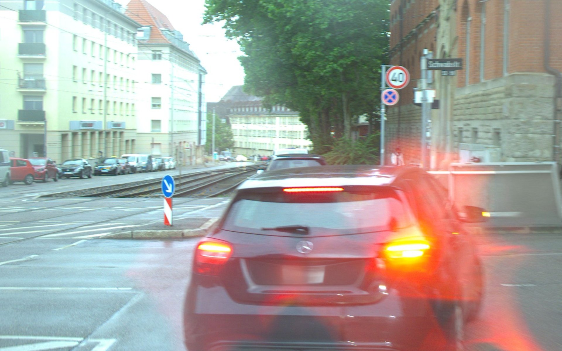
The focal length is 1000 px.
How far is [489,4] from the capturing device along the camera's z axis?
31.9 metres

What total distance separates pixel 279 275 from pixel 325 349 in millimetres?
494

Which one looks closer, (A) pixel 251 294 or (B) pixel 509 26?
(A) pixel 251 294

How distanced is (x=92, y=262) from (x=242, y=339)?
8.37m

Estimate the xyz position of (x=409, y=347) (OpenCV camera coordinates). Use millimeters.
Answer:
(739, 993, 5693)

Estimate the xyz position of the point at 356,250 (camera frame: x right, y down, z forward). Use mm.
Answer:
(445, 451, 5787)

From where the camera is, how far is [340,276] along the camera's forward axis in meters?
5.79

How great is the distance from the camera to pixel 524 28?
84.6 feet

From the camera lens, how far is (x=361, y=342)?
5682 millimetres

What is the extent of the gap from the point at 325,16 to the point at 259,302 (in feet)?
140

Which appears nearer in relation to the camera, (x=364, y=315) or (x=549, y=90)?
(x=364, y=315)

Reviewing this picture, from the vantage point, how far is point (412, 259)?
5.89 metres

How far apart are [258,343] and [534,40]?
68.3 feet

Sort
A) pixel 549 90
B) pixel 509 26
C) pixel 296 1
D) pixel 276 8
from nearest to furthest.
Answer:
pixel 549 90, pixel 509 26, pixel 296 1, pixel 276 8

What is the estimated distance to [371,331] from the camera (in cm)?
574

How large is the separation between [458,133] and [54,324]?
103ft

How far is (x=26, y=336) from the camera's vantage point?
860 centimetres

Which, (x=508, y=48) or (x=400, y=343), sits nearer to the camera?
(x=400, y=343)

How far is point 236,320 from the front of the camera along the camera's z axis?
599 cm

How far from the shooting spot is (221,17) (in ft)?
209

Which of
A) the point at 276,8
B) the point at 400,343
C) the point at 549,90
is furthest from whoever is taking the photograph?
the point at 276,8

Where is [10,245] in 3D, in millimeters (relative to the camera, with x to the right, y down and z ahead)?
(-4559, 1247, 17058)

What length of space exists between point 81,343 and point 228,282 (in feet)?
8.96
